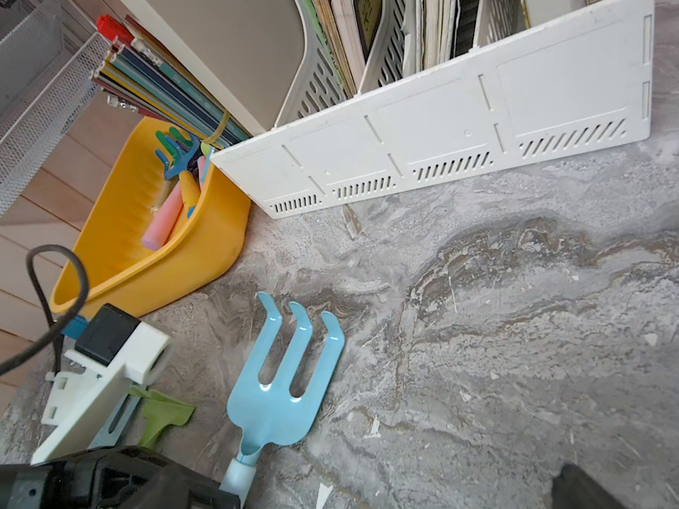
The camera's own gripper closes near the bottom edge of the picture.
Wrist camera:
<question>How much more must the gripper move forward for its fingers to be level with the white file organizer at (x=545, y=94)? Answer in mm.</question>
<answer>189mm</answer>
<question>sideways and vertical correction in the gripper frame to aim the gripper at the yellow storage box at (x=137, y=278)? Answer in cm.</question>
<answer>23.2cm left; 8.6cm down</answer>
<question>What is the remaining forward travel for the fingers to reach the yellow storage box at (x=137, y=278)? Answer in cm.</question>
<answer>26.7cm</answer>
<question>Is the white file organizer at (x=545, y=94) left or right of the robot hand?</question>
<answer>right</answer>
